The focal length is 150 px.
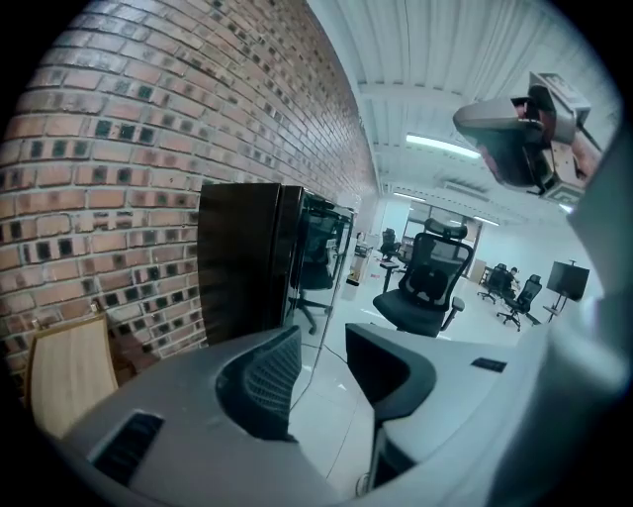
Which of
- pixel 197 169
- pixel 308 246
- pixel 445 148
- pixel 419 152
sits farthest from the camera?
pixel 419 152

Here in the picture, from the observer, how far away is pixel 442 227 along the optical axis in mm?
1034

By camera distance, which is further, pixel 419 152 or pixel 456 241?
pixel 419 152

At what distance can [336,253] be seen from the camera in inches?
18.89

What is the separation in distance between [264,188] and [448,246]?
1.411 m

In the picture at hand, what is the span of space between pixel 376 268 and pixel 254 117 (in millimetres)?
2504

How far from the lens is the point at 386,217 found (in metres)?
4.988

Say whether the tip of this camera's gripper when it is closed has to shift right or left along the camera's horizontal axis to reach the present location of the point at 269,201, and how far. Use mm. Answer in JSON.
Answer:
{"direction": "left", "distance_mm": 99}

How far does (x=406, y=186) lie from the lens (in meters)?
4.336

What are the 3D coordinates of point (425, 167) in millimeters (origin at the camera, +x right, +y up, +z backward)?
(2734, 2105, -3112)

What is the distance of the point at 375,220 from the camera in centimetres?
516.6

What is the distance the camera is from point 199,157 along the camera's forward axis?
1.248 feet

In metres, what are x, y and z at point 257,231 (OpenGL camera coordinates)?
(-0.121, 0.035, -0.277)

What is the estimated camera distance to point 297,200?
0.242 m

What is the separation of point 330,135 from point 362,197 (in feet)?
6.428

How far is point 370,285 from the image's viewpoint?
247.7 centimetres

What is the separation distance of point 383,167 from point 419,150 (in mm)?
1519

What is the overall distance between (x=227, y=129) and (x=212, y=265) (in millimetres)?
507

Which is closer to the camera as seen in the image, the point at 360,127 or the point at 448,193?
the point at 360,127

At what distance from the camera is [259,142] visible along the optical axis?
1.874 ft

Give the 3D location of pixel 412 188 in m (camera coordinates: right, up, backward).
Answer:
(3.076, 2.006, -4.299)

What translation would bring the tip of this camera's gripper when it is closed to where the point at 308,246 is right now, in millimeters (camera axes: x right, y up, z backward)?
(-32, 60, -190)

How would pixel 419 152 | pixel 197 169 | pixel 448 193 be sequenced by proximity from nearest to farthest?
pixel 197 169
pixel 419 152
pixel 448 193

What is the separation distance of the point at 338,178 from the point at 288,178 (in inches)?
33.85

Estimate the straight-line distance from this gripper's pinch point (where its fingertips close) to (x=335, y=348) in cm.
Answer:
128.3

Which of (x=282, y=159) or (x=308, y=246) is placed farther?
(x=282, y=159)

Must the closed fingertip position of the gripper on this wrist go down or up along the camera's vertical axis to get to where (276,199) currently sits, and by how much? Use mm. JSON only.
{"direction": "up", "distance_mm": 140}
